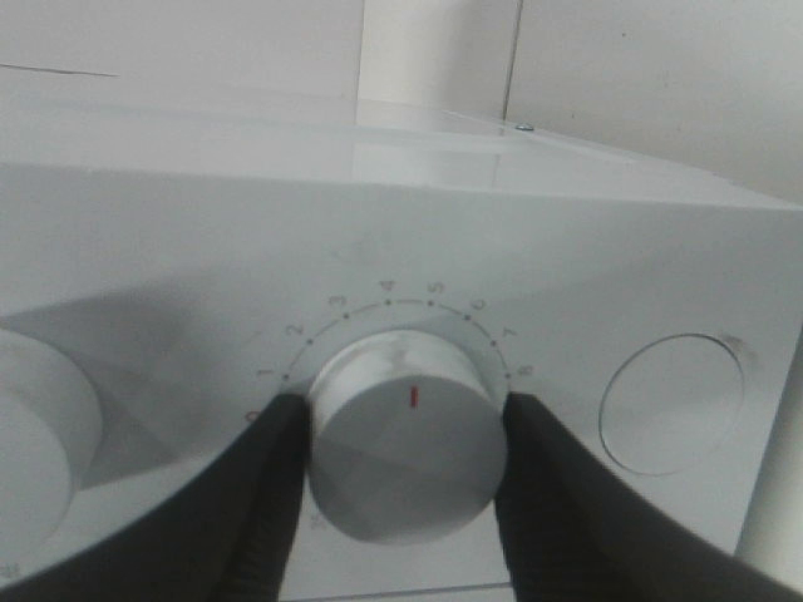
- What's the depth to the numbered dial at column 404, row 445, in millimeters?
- 109 millimeters
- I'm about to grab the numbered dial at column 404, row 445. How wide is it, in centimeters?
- 3.4 centimeters
